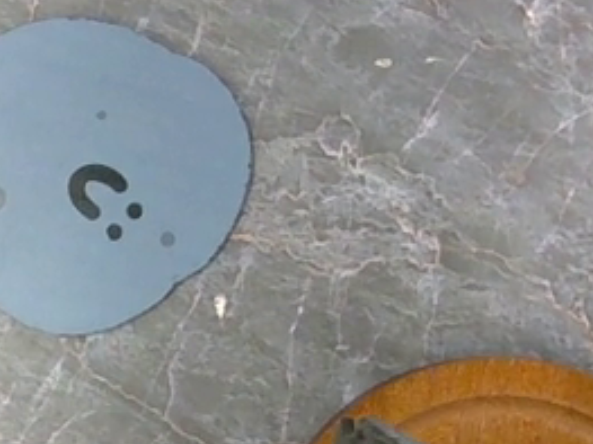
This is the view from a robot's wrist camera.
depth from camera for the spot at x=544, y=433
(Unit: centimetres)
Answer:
24.9cm
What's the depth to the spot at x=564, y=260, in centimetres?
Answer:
26.5cm
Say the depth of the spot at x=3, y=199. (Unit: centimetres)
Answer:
25.0cm
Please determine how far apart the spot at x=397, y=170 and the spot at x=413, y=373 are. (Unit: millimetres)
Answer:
53mm
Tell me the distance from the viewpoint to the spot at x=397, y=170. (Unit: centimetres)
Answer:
26.4cm
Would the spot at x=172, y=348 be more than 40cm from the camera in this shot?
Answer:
nope
